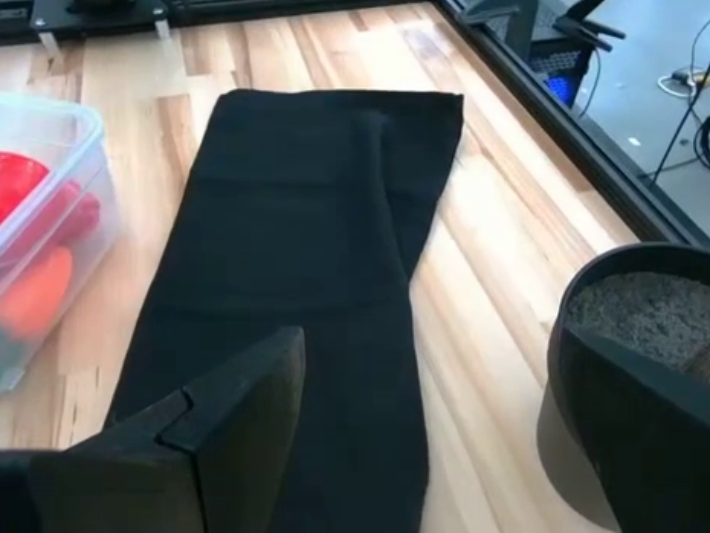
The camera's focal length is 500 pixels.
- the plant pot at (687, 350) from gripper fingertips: 0.150 m.
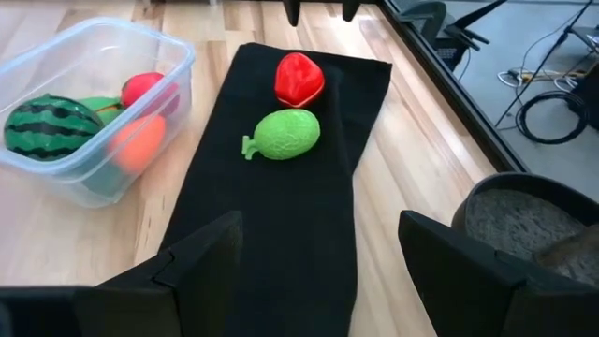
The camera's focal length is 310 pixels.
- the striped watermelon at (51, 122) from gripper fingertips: 0.225 m.
